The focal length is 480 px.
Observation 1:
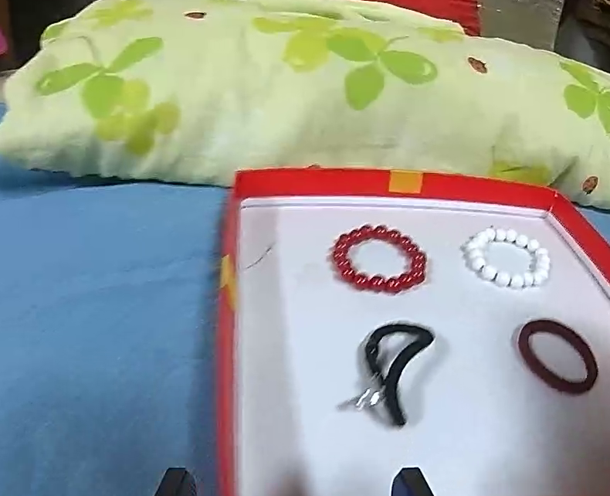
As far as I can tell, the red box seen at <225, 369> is 18.6 centimeters from the camera.
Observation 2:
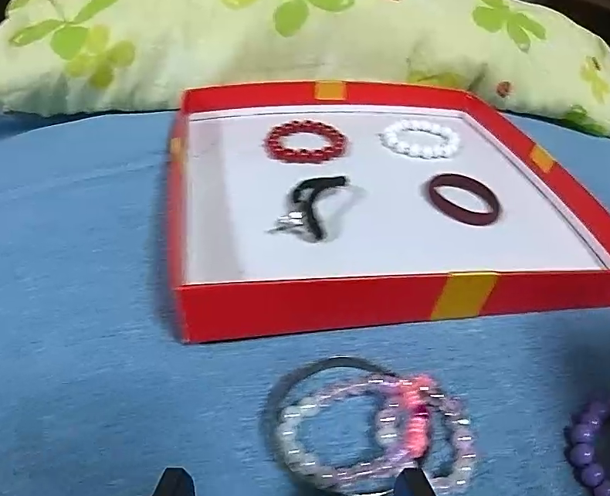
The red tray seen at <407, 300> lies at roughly 20.3 centimeters from the camera.
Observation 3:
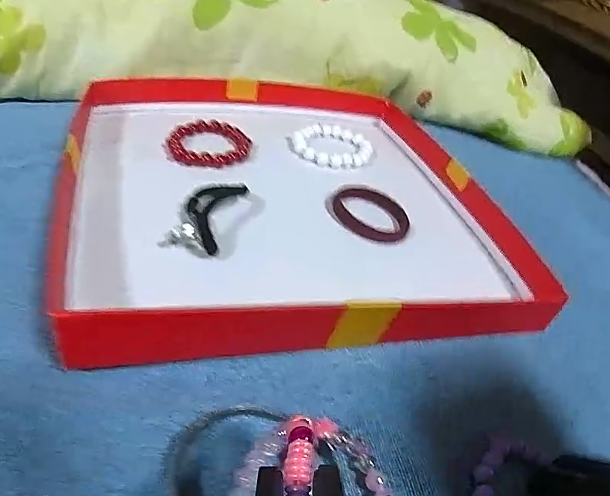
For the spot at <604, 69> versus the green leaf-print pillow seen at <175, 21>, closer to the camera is the green leaf-print pillow seen at <175, 21>.
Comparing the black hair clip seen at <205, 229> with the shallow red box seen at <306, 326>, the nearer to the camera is the shallow red box.
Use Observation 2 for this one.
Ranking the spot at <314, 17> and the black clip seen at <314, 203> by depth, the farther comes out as the spot at <314, 17>.
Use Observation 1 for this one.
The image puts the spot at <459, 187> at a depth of 36.1 centimeters.
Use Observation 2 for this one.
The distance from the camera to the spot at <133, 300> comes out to 22.0 centimeters.
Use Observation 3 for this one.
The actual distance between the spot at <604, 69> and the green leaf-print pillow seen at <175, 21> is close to 93.6 centimeters.
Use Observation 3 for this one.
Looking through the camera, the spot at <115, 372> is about 17.3 centimeters away.
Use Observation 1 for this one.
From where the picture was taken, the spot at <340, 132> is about 36.6 centimeters away.
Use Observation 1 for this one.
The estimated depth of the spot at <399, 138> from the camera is 37.3 centimeters.
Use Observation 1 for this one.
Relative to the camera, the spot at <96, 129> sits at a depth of 33.6 centimeters.
